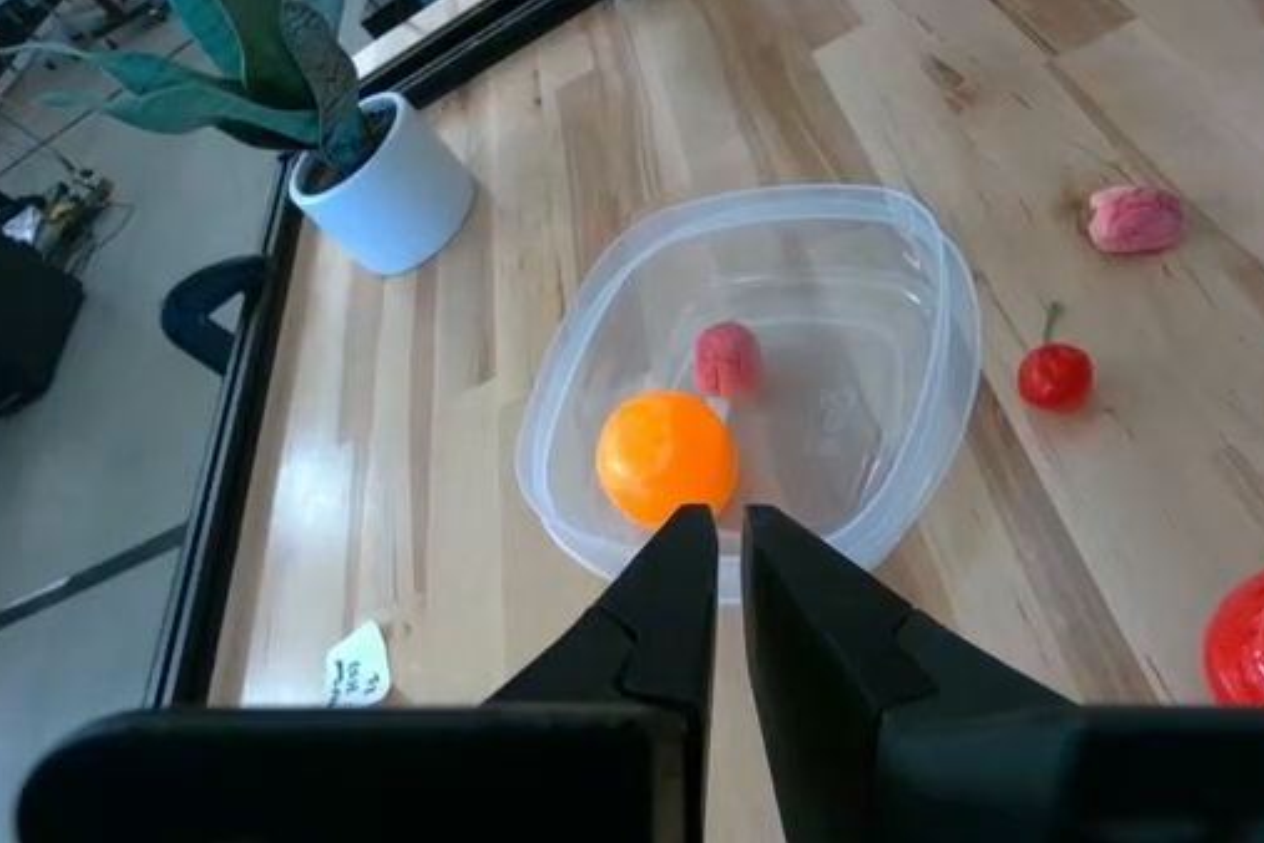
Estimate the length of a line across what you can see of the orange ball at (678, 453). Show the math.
Physical span ≈ 5.3 cm
Endpoints: (596, 470), (733, 443)
Apparent span = √((733 - 596)² + (470 - 443)²) = 140 px
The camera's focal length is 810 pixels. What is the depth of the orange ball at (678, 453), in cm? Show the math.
Distance from the camera = focal length · physical span / apparent span = 810 · 5.3 / 140 = 30.7 cm
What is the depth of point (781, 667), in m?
0.083
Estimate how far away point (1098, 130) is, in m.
0.332
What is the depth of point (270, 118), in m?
0.435
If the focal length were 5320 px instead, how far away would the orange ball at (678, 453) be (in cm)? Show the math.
Distance from the camera = focal length · physical span / apparent span = 5320 · 5.3 / 140 = 201.4 cm
